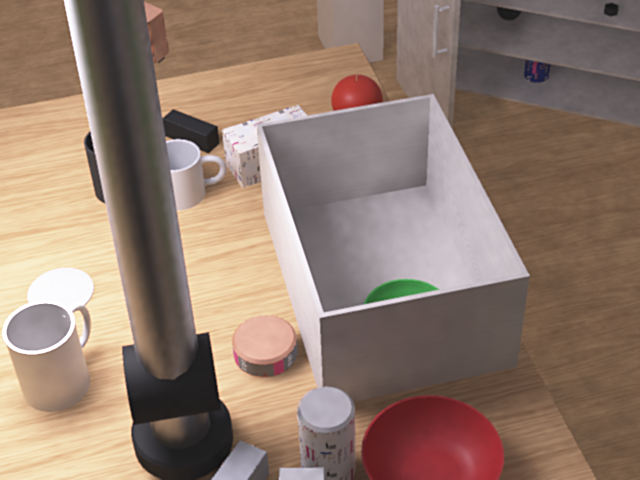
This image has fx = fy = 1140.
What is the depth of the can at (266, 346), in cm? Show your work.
Actual span ≈ 8.3 cm
Endpoints: (232, 346), (296, 346)
Apparent span = 296 − 232 = 64 px
Depth = focal length × actual span / apparent span = 1140 × 8.3 / 64 = 147.8 cm
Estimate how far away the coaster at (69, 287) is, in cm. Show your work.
Actual span ≈ 8.7 cm
Endpoints: (33, 283), (92, 291)
Apparent span = √((92 − 33)² + (291 − 283)²) = 60 px
Depth = focal length × actual span / apparent span = 1140 × 8.7 / 60 = 165.3 cm
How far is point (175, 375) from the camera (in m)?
1.282
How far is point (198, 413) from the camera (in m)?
1.316
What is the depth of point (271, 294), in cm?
159.4
